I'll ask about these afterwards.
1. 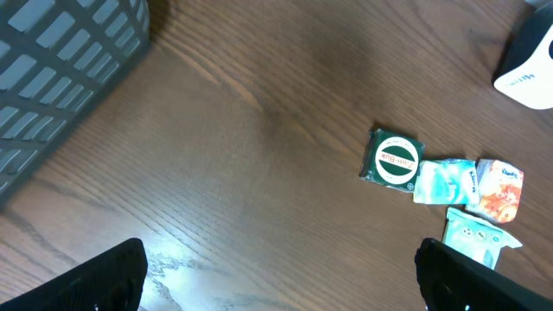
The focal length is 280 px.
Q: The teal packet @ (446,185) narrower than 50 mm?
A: No.
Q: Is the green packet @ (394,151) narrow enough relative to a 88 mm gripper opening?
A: Yes.
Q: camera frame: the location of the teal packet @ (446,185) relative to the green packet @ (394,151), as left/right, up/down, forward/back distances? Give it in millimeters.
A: Right by 63 mm, down by 40 mm, forward by 2 mm.
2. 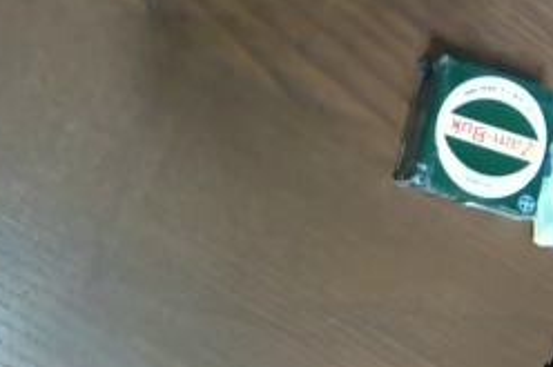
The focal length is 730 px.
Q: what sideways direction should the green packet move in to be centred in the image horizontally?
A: Left.
